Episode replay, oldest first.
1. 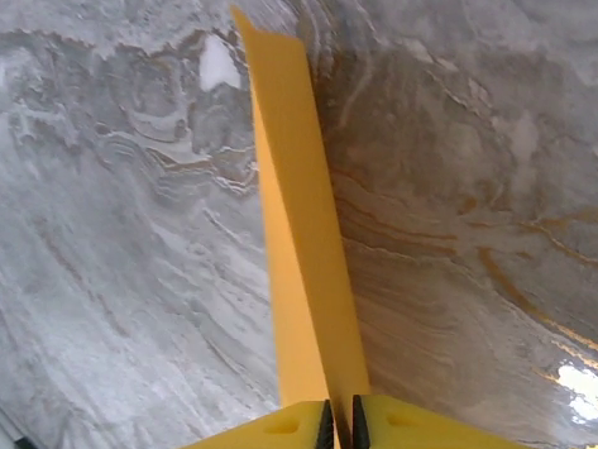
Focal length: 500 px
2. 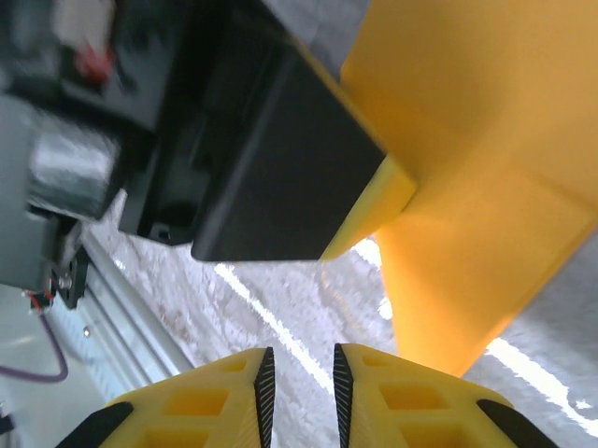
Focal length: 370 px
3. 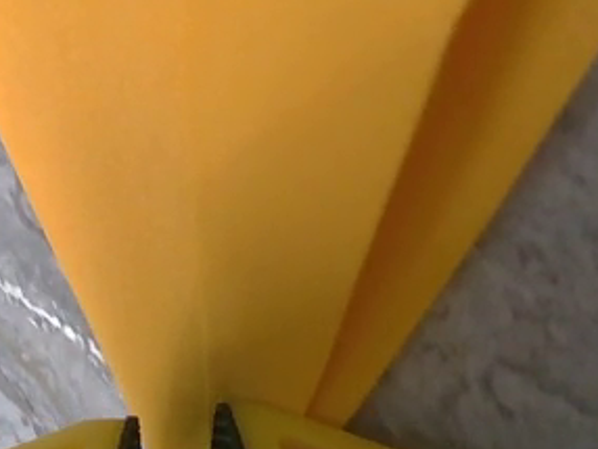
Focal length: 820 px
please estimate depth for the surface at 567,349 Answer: 3.0 in.
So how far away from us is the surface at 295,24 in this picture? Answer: 2.9 in.
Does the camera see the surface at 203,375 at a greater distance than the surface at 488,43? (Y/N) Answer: Y.
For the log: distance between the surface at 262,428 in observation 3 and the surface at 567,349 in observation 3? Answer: 1.2 in.
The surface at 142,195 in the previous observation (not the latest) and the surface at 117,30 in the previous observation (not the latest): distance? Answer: 1.9 in.
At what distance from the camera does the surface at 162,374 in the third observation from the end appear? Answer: 9.8 in.
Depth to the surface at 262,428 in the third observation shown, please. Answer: 3.4 in.
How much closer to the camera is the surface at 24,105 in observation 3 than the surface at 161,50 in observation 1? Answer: 3.7 in.
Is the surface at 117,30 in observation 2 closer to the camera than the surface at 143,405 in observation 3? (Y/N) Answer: Y.
